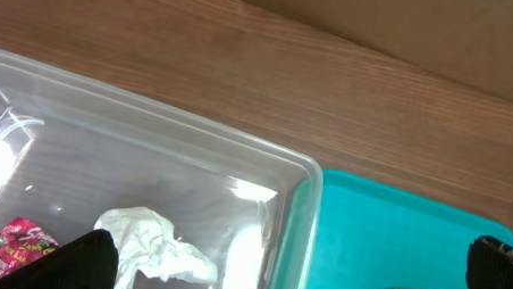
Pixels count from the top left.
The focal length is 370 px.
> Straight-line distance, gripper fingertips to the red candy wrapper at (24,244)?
314 mm
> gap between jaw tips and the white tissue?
261 mm
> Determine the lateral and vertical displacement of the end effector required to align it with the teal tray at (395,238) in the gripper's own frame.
118 mm to the right, 238 mm down
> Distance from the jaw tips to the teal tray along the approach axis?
253 mm
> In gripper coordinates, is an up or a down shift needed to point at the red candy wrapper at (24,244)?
down
